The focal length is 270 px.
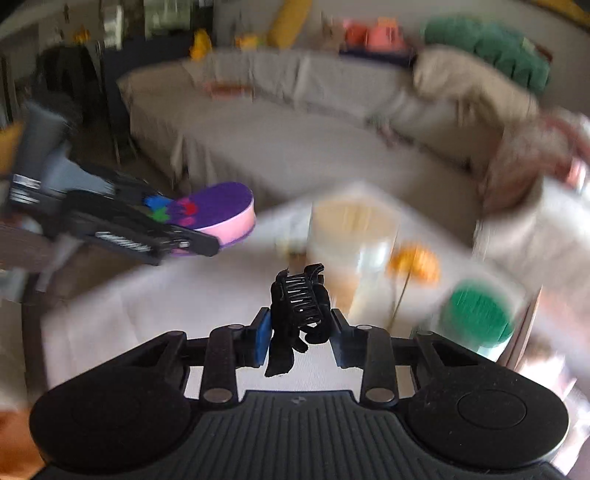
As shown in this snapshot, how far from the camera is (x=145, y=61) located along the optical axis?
149.3cm

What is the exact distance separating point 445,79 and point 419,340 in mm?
923

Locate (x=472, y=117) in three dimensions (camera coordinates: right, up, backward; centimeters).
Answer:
(56.1, 42.5, -68.6)

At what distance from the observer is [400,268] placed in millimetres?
311

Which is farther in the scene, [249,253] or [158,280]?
[249,253]

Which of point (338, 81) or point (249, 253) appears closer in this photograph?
point (249, 253)

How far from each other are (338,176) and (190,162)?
1.990ft

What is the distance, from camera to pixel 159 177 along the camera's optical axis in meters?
1.437

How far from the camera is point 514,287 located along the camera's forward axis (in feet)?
0.974

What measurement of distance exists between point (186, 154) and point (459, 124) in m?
0.992

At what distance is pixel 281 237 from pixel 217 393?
30.0 cm

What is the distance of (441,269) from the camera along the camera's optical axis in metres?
0.321

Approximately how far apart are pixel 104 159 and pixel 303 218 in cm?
207.6

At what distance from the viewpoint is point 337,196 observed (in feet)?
1.417

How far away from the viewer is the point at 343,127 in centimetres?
92.3

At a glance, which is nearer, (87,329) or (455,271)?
(87,329)

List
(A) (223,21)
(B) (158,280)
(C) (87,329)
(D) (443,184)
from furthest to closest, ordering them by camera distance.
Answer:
(A) (223,21), (D) (443,184), (B) (158,280), (C) (87,329)

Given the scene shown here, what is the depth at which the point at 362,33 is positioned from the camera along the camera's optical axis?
3.141ft

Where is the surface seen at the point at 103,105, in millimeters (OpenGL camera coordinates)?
(-1624, 1188, -1628)

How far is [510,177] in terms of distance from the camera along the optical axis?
46.0 centimetres

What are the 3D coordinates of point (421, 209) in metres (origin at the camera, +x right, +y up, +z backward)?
(0.265, 0.084, -0.549)

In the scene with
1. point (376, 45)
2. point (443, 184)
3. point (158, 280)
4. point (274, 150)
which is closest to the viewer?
point (158, 280)

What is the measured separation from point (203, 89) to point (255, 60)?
0.349 metres
